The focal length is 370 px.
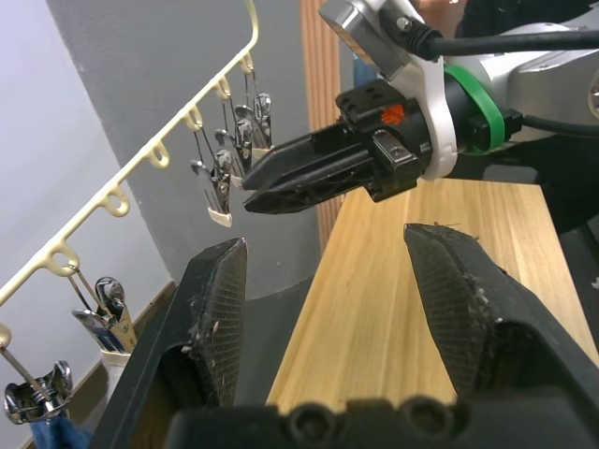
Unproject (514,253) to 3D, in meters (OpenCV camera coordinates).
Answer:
(0.256, 0.039, 0.446)

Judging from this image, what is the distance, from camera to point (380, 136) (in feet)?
0.618

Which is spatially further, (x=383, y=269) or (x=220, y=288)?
(x=383, y=269)

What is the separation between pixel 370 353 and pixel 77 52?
2.939 feet

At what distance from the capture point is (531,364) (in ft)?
0.206

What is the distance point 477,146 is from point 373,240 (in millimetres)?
288

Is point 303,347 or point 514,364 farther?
point 303,347

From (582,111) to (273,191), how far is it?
0.160m

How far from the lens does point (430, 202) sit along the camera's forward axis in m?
0.538

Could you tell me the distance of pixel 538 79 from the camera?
18.3cm

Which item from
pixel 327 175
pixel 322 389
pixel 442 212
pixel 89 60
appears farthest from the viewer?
pixel 89 60

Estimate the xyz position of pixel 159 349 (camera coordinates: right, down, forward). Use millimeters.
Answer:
(-25, 22, 62)

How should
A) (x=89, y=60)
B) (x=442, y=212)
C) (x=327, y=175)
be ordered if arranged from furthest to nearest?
(x=89, y=60)
(x=442, y=212)
(x=327, y=175)

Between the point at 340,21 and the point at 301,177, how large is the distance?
0.238ft

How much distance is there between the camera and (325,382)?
0.337 metres

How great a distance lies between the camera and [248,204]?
0.193m

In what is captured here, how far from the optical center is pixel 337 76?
0.466 m

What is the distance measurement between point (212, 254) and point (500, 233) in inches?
18.77

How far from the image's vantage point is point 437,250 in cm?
8.5

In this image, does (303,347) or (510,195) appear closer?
(303,347)

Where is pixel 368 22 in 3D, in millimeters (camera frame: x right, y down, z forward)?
(28, -85, 157)

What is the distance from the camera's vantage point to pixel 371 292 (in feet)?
1.336

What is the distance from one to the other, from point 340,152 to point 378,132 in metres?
0.022
